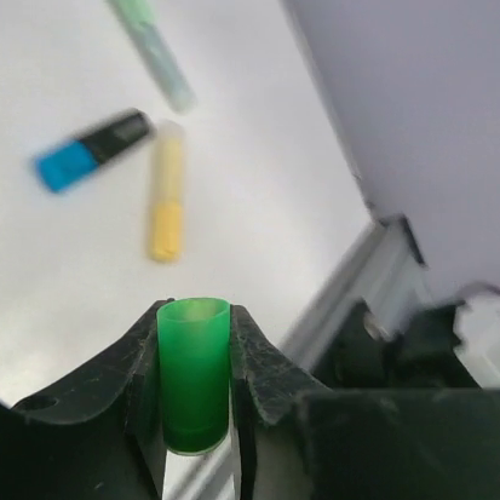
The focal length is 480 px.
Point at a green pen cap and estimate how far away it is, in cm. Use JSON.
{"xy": [194, 378], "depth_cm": 10.2}
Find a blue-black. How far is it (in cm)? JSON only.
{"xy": [92, 150], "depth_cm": 31.9}
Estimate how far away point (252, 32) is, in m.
0.51
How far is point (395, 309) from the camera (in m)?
0.65
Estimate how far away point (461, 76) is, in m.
0.58
